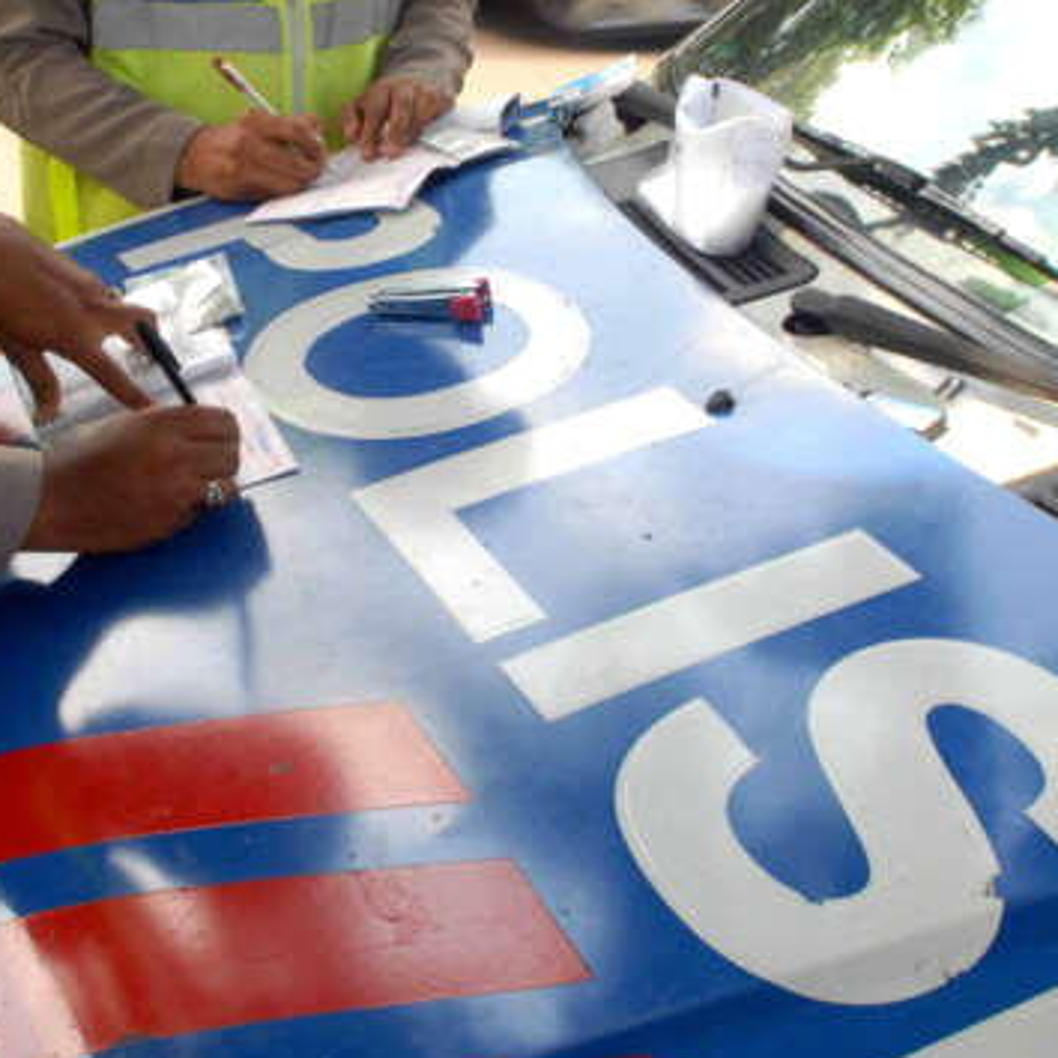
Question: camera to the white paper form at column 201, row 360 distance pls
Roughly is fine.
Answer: 1.5 m.

